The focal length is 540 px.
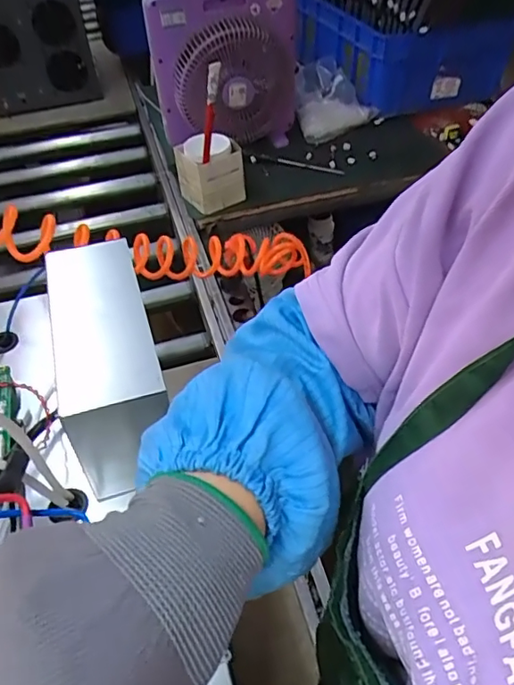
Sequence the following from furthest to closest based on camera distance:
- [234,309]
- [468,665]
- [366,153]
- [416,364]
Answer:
1. [366,153]
2. [234,309]
3. [416,364]
4. [468,665]

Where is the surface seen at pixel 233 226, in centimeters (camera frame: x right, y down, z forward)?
(-4.9, -24.0, 111.8)

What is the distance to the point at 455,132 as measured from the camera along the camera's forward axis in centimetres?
126.0

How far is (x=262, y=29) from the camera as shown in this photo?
3.831 ft

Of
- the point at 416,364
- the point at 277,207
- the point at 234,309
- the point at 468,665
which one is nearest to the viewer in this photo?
the point at 468,665

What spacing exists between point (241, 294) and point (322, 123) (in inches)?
21.07

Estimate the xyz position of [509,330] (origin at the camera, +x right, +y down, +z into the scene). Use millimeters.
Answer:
(101, -5, 217)

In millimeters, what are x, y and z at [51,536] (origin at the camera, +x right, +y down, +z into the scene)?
(-72, 68, 191)

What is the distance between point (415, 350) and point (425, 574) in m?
0.10

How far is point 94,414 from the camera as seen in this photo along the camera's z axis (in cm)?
35.4

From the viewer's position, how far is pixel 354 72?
138.4 centimetres

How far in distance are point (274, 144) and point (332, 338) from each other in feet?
3.48

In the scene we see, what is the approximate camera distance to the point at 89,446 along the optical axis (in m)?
0.38

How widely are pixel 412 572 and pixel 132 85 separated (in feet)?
4.93

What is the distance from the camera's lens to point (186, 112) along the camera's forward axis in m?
1.17

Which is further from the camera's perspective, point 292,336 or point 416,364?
point 292,336

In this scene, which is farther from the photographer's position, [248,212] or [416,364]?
[248,212]

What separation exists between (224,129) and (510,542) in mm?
1086

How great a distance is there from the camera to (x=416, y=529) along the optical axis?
0.754ft

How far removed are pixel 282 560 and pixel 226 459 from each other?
0.06 m

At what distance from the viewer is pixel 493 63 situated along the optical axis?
1.35 m

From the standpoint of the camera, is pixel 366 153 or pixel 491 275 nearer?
pixel 491 275

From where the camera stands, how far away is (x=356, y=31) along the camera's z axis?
1.39 metres
